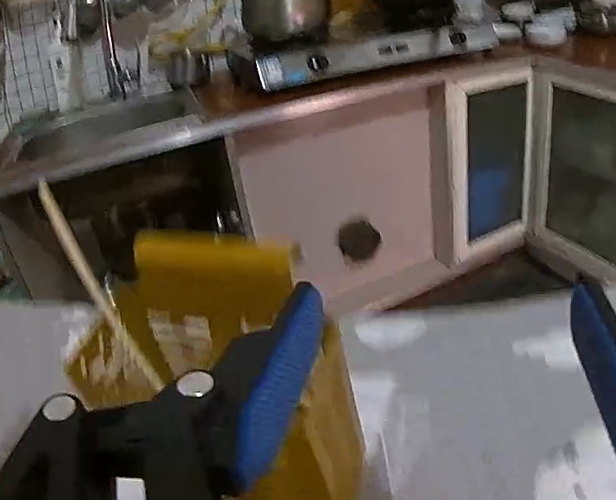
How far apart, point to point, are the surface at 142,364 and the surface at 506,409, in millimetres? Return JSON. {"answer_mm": 256}
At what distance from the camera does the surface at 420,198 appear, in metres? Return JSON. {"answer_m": 1.417}
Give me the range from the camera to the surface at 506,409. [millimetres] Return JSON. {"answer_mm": 332}
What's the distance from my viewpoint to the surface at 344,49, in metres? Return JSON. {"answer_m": 1.127}
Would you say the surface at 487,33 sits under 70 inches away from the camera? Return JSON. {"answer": true}
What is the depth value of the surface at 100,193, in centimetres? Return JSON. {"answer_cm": 107.8}
